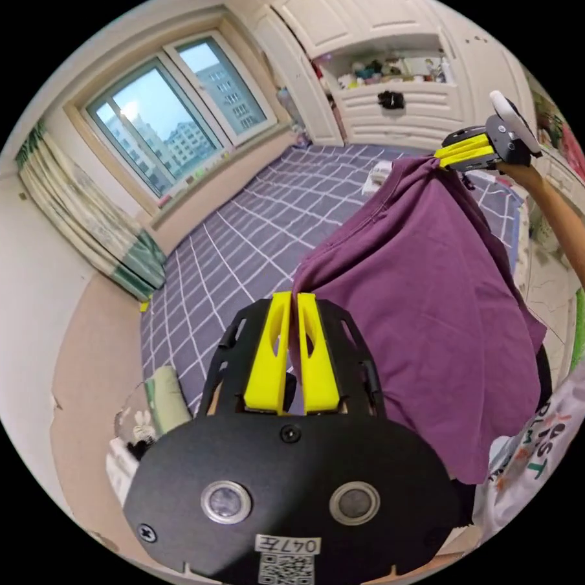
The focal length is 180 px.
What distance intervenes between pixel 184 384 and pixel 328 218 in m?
1.13

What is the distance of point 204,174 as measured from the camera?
1360 mm

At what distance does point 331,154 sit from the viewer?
1.38 meters

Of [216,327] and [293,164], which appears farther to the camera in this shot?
[293,164]

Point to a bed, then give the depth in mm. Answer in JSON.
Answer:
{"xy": [259, 230], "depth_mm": 1124}

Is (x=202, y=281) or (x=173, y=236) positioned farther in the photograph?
(x=173, y=236)

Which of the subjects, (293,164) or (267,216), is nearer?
(267,216)

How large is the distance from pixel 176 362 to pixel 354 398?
1.06 m

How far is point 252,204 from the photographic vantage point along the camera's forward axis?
1387 mm

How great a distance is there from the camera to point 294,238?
3.118 ft

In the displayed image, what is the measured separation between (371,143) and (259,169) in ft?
3.66

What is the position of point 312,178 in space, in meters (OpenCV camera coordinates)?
(0.152, -0.891, 1.254)

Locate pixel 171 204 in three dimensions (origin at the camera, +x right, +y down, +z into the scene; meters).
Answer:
(-1.114, -0.807, 1.335)

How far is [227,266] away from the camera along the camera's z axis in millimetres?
1050

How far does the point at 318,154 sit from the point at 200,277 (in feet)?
5.18

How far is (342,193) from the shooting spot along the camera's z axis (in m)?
1.00

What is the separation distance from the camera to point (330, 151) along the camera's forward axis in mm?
1393

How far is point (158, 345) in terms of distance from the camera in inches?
38.04

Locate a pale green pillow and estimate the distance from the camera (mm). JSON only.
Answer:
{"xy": [165, 391], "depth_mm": 602}
